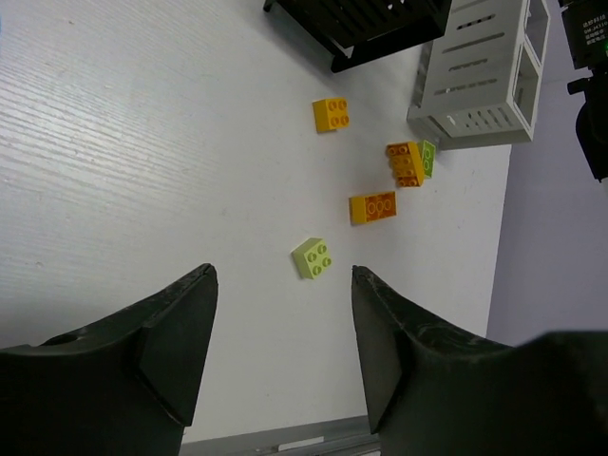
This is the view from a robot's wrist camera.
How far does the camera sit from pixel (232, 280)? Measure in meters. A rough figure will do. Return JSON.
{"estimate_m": 0.34}
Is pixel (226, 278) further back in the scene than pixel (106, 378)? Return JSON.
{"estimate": true}
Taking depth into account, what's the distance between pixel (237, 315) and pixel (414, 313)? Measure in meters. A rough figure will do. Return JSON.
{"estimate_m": 0.27}
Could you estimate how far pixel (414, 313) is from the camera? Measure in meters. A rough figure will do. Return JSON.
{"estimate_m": 0.09}
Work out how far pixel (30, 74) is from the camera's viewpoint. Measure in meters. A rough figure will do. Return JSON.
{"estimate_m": 0.23}
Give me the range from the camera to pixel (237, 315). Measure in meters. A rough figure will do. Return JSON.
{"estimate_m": 0.35}
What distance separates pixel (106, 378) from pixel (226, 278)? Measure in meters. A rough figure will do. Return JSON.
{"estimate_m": 0.28}
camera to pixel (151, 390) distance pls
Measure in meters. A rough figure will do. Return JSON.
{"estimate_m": 0.08}
